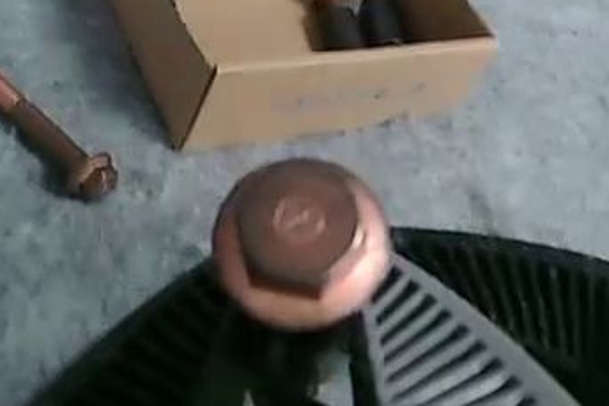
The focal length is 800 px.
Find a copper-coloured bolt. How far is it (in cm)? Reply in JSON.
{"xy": [301, 234], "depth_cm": 11.1}
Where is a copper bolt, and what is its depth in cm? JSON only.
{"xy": [89, 172], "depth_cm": 29.3}
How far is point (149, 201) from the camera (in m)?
0.31
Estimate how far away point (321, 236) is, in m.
0.11
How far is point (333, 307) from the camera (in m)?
0.11
